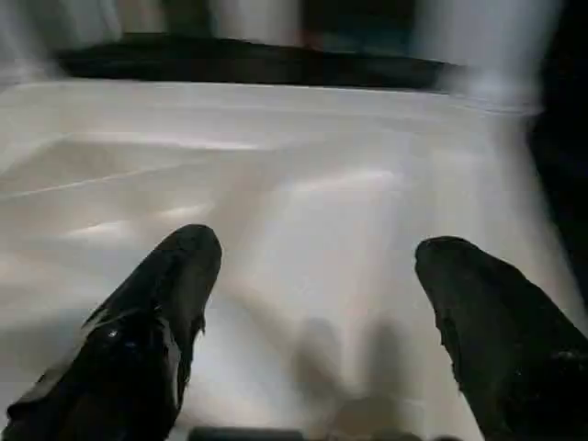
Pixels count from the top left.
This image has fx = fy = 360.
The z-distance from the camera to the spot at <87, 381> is 5cm.
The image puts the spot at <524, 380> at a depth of 6cm.
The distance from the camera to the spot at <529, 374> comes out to 6cm.
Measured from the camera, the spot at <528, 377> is 6cm away.
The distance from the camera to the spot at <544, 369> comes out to 6cm.
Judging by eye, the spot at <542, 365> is 6cm from the camera.
